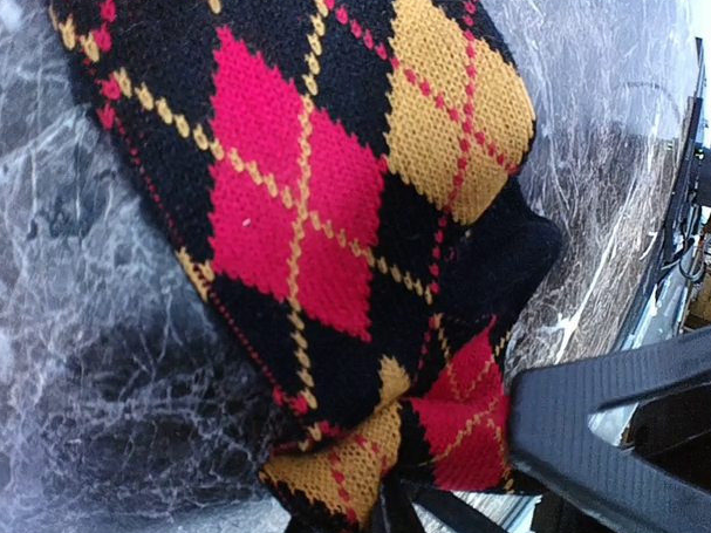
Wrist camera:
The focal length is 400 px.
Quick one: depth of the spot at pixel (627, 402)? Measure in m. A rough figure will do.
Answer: ~0.06 meters
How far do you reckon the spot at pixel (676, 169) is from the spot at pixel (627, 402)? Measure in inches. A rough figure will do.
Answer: ~14 inches
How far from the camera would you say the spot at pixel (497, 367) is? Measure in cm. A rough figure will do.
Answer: ~9 centimeters
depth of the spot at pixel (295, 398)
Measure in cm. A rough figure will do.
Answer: ~7 centimeters
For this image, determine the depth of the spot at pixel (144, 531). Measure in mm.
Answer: ~69 millimeters
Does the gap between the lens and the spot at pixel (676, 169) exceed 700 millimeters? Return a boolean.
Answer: false
